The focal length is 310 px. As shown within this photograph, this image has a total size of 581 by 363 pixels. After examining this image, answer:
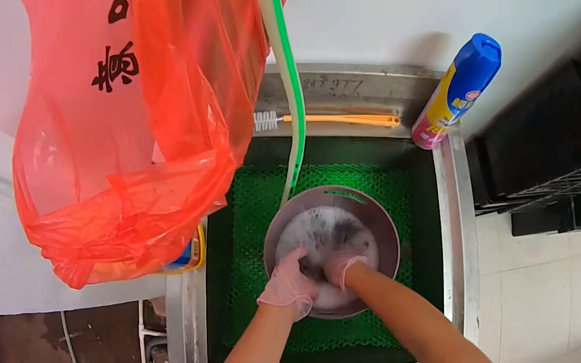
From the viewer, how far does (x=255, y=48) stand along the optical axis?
25.9 cm

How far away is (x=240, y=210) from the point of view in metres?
0.781

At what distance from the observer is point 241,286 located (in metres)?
0.727

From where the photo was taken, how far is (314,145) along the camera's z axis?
0.713 metres

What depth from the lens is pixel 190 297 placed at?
51.5 cm

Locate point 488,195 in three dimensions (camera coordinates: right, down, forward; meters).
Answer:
(0.547, 0.035, 0.739)

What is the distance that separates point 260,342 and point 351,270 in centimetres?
19.7

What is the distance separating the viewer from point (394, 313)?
14.09 inches

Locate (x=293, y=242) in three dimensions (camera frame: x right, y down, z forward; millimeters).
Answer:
(6, 121, 617)

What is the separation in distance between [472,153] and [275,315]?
2.349 ft

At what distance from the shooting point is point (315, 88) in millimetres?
529

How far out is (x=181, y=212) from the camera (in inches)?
5.11

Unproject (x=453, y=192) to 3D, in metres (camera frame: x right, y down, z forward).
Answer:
(0.323, 0.019, 0.556)

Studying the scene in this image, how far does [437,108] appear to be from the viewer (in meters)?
0.488
